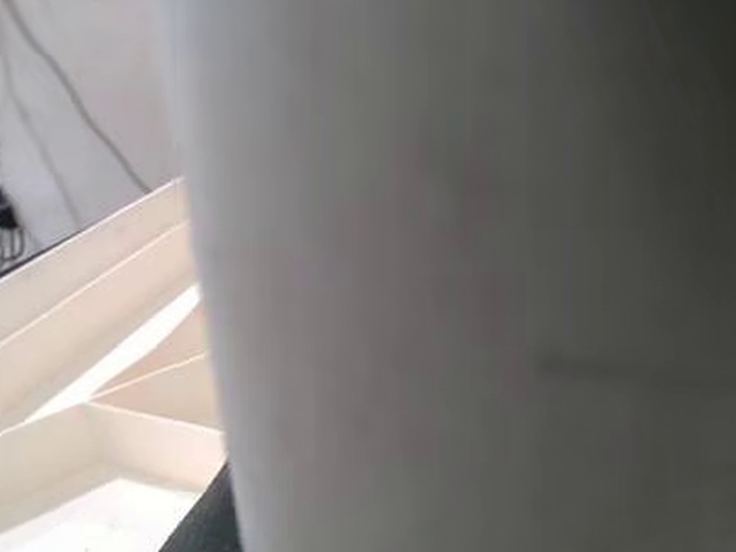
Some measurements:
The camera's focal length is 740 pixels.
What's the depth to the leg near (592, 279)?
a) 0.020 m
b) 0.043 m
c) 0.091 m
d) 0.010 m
b)
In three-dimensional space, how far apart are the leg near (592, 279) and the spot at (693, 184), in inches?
0.3 in
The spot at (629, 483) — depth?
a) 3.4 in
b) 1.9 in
b)
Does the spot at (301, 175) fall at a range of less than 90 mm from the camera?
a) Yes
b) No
a)
